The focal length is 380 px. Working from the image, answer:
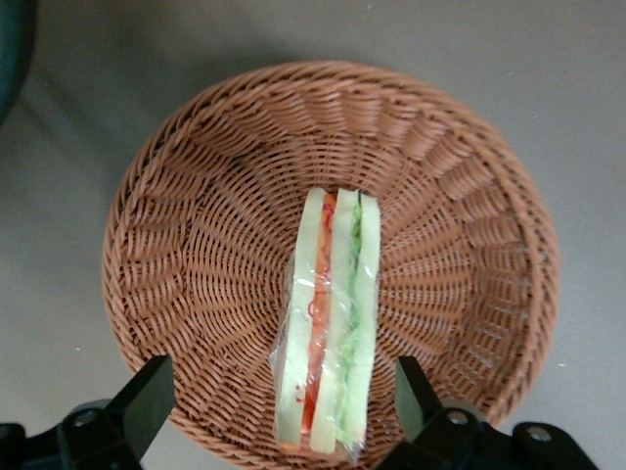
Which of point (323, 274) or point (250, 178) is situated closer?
point (323, 274)

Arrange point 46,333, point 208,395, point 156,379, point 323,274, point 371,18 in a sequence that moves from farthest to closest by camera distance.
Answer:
1. point 46,333
2. point 208,395
3. point 371,18
4. point 323,274
5. point 156,379

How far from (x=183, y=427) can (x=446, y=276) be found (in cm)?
22.0

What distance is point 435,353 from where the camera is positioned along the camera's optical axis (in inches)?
11.33

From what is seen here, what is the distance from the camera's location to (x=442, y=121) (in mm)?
208

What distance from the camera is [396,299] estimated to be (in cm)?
27.5

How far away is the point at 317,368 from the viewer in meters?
0.19

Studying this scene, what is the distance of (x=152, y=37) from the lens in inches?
10.34

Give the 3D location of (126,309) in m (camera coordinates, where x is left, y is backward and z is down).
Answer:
(0.132, -0.263, 0.048)

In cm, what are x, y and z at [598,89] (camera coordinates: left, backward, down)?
(-18.3, -24.5, -9.7)

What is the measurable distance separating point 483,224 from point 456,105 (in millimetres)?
81

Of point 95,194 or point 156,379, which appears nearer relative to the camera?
point 156,379

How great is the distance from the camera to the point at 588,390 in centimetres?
29.8

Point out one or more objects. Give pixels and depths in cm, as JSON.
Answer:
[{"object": "sandwich", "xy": [328, 328], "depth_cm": 20.4}]

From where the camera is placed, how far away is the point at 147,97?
0.897ft

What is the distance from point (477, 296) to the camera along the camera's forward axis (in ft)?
0.89

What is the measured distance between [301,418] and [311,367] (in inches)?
0.95

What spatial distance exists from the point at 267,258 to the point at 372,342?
0.352ft
